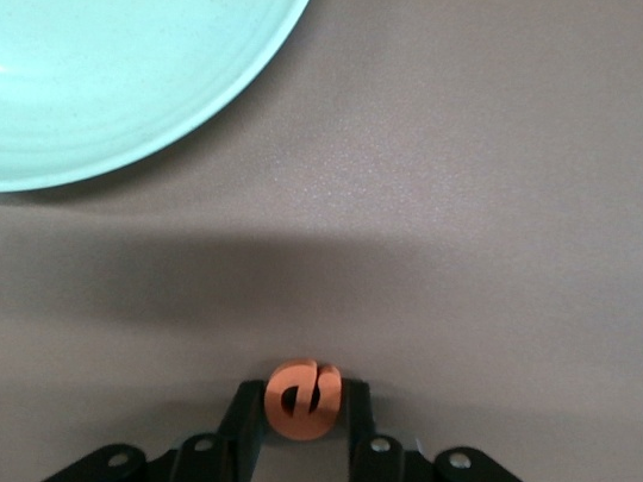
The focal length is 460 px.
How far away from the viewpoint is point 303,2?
0.131 meters

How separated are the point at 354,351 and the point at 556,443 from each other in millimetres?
81

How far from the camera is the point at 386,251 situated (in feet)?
0.522

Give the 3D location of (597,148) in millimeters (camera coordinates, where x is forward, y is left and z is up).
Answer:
(160, -98, 33)

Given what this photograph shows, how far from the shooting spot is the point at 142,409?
0.159 m

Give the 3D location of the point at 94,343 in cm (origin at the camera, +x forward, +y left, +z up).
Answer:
(15.8, 7.7, -3.5)

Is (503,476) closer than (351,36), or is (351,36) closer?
(503,476)

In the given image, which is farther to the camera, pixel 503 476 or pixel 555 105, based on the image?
pixel 555 105

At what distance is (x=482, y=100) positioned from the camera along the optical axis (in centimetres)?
15.9

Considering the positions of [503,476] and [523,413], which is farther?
[523,413]

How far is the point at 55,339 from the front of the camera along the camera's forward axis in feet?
0.519

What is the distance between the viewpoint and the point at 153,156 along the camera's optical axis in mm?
159

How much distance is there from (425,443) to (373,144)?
0.106 metres

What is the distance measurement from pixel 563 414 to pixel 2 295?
0.199 metres

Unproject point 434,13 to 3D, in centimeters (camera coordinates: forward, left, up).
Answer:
(15.9, -3.9, 7.9)

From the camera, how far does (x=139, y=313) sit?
0.520 feet

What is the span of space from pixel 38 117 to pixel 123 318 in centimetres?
7.0

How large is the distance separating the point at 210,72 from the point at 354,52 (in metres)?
0.049

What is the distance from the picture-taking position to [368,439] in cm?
11.9

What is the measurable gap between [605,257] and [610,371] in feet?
0.135

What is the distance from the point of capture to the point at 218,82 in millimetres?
139
